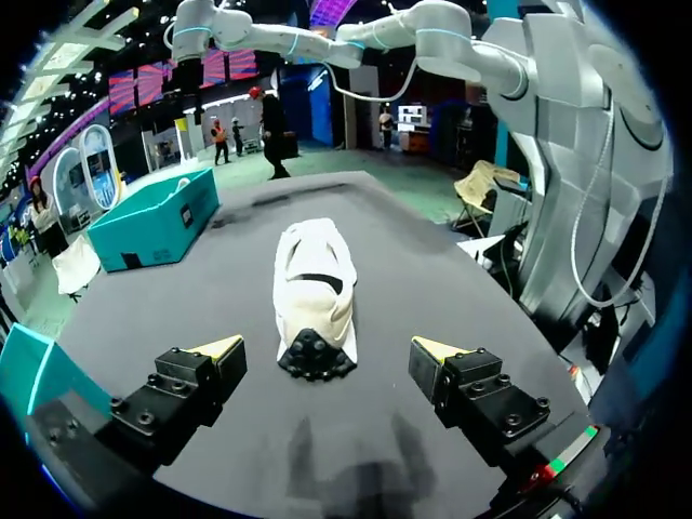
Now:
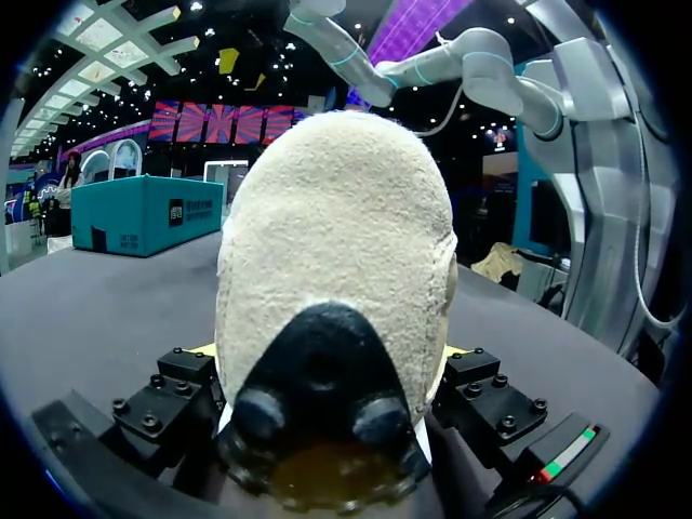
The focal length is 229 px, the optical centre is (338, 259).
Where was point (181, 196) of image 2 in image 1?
[185, 201]
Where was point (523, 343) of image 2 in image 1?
[437, 296]
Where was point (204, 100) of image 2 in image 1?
[158, 58]
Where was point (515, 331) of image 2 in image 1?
[435, 286]
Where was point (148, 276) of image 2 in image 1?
[194, 280]
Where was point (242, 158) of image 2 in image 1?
[212, 100]
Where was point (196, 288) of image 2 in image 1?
[234, 280]
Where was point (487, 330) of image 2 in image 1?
[414, 285]
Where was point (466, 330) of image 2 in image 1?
[399, 286]
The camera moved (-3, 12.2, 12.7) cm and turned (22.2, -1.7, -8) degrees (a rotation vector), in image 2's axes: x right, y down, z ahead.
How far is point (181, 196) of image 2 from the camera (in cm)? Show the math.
Match in image 1: (185, 201)
Lens distortion: too large to triangulate
Depth ~ 38.0 cm
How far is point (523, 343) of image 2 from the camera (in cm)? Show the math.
Match in image 1: (437, 296)
Lens distortion: too large to triangulate
Depth ~ 15.4 cm
